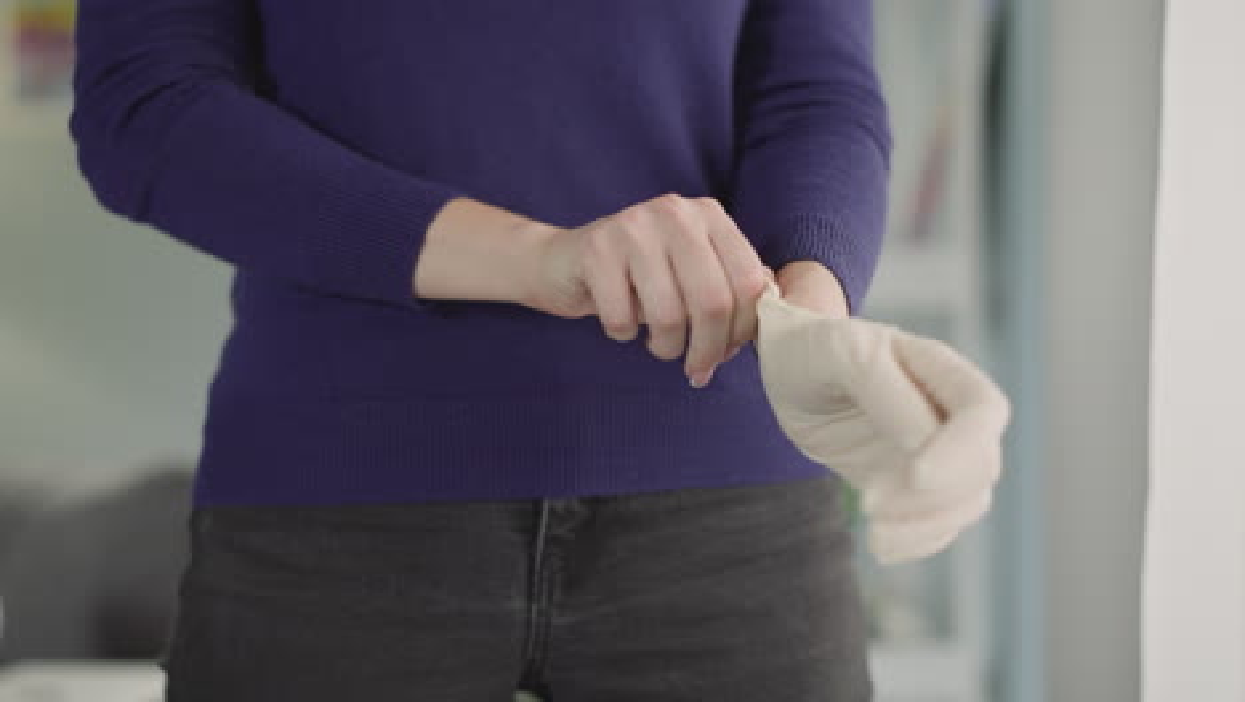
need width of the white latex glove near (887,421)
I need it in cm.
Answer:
8.2
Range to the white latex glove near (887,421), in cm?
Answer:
94.4
